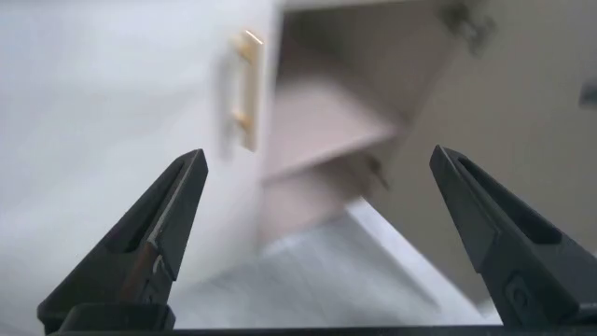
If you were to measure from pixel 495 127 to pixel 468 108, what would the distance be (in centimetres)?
6.5

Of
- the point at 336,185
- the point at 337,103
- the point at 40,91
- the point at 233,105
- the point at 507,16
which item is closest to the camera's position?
the point at 40,91

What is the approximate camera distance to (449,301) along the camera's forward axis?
2.878 ft

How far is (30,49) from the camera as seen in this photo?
0.728 feet

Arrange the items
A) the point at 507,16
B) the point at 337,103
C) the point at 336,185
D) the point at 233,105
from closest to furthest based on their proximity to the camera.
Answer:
the point at 233,105 < the point at 507,16 < the point at 337,103 < the point at 336,185

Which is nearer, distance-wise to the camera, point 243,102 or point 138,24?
point 138,24

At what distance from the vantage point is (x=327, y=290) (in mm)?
831

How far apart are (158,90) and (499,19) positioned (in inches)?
23.15

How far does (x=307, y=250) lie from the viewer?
881mm

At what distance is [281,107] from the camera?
2.107 ft

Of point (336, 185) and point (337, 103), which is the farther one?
point (336, 185)

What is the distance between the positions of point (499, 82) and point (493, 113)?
62 millimetres

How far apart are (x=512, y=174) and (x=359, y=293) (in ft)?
1.591

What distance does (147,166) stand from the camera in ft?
1.213

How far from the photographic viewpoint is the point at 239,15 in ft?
0.936

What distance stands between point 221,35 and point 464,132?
22.87 inches

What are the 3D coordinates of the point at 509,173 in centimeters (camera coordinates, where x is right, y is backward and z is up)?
(44.2, -62.9, -0.2)

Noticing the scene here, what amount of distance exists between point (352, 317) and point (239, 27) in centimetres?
75.9

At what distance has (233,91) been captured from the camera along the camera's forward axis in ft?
1.154

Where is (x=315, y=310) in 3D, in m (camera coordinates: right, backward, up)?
(0.047, -0.797, -0.363)

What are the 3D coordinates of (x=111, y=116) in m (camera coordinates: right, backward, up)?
(-0.182, -0.295, 0.055)

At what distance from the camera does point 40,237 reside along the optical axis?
1.207ft

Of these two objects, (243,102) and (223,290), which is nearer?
(243,102)
